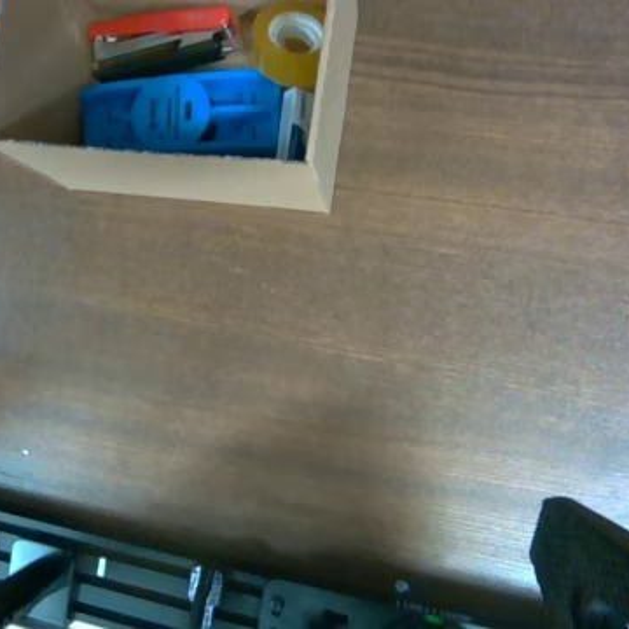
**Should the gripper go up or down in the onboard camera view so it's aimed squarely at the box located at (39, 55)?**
up

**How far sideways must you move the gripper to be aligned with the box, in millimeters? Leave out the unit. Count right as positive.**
-147

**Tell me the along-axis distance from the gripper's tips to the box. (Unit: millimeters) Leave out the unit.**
322

